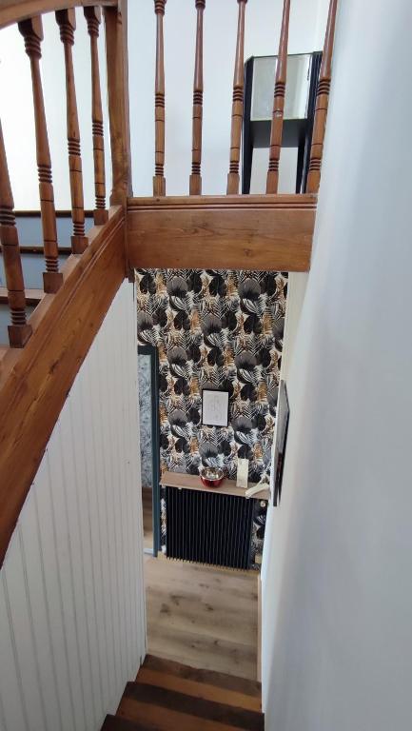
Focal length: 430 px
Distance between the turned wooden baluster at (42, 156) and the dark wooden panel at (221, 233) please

2.3 ft

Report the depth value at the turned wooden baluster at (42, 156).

4.6 ft

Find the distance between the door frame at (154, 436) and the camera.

11.2 ft

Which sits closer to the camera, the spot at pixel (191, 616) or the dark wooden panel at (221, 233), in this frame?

The dark wooden panel at (221, 233)

